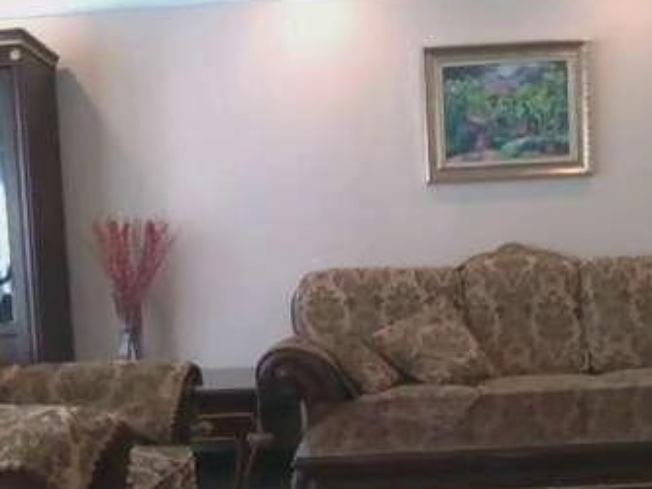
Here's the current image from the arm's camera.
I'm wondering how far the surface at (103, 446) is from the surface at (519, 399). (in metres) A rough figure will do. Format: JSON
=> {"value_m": 1.3}
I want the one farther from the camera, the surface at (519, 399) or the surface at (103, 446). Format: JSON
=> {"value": "surface at (519, 399)"}
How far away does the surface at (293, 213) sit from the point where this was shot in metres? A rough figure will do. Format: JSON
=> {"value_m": 4.0}
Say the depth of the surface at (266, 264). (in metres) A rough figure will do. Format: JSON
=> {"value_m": 3.9}
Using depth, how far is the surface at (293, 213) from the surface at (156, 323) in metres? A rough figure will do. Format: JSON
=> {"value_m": 0.9}
